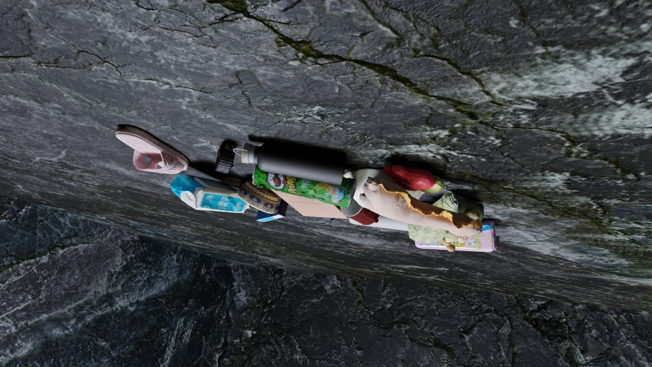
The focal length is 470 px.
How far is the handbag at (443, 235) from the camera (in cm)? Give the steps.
Edges: (409, 236), (483, 206)
True span across the view ≈ 18.9 cm
Apparent span = √((483 − 409)² + (236 − 206)²) = 80 px
Distance = focal length × true span / apparent span = 470 × 18.9 / 80 = 111.0 cm
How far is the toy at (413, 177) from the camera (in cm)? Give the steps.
Edges: (383, 172), (443, 183)
True span across the view ≈ 12.4 cm
Apparent span = √((443 − 383)² + (183 − 172)²) = 61 px
Distance = focal length × true span / apparent span = 470 × 12.4 / 61 = 95.5 cm
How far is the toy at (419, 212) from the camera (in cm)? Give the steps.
Edges: (364, 184), (479, 233)
True span across the view ≈ 25.4 cm
Apparent span = √((479 − 364)² + (233 − 184)²) = 125 px
Distance = focal length × true span / apparent span = 470 × 25.4 / 125 = 95.5 cm
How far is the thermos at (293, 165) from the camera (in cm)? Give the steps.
Edges: (241, 151), (344, 170)
True span across the view ≈ 21.7 cm
Apparent span = √((344 − 241)² + (170 − 151)²) = 105 px
Distance = focal length × true span / apparent span = 470 × 21.7 / 105 = 97.1 cm
